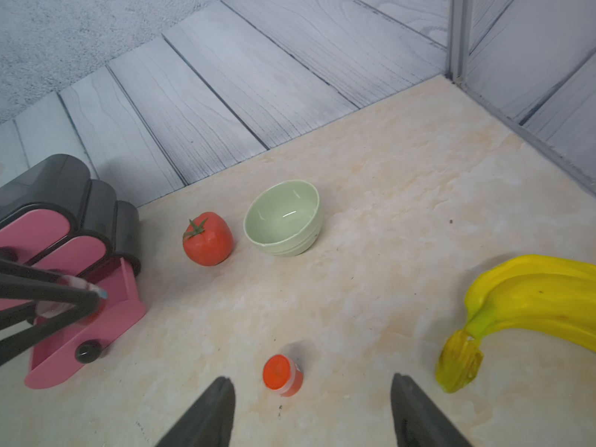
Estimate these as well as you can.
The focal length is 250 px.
<question>Kindly provide the distance between the surface at <129, 322> and the surface at <548, 134>. (Unit: mm)</question>
<answer>680 mm.</answer>
<question>The surface at <302, 150> is how far from the camera? (Unit: mm)</question>
<answer>519 mm.</answer>
<question>How far off is the surface at <238, 59> from whoever took this picture? (Unit: mm)</question>
<answer>500 mm.</answer>
<question>Give an estimate of the distance between the surface at <238, 59> and the surface at <170, 214>. (Unit: mm)</question>
<answer>324 mm.</answer>
